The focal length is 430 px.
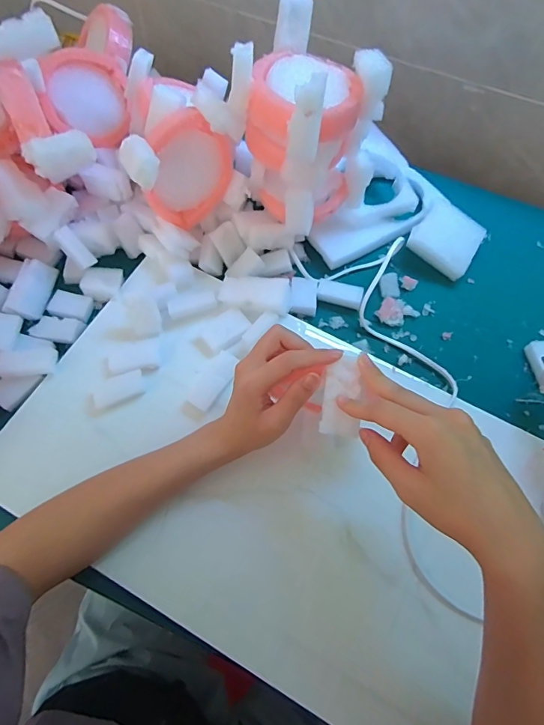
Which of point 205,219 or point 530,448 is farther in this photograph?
point 205,219

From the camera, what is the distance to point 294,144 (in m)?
0.349

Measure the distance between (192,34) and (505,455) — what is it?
0.739 meters

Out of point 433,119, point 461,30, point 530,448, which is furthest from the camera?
point 433,119

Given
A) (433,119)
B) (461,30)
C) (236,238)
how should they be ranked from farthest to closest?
1. (433,119)
2. (461,30)
3. (236,238)

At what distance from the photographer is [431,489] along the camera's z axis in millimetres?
240

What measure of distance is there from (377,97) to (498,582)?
1.246 feet

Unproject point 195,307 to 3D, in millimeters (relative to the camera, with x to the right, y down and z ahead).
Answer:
(-80, -58, 450)

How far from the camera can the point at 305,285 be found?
0.471m

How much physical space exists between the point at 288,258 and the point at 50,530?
34.6 cm

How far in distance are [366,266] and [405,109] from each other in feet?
1.047

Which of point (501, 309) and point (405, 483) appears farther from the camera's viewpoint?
point (501, 309)

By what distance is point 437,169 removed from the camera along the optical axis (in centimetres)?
68.8

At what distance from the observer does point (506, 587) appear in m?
0.228

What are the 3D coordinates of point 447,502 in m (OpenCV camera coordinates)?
(0.096, 0.076, 0.233)

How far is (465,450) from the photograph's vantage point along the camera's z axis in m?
0.235

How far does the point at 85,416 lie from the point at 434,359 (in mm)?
360

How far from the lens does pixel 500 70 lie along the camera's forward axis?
554mm

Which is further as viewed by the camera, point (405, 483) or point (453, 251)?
point (453, 251)

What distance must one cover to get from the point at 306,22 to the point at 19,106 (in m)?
0.266

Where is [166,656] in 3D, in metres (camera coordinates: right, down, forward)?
(-0.121, 0.338, 0.490)

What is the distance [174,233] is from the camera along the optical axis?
0.457m

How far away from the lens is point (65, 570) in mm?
336
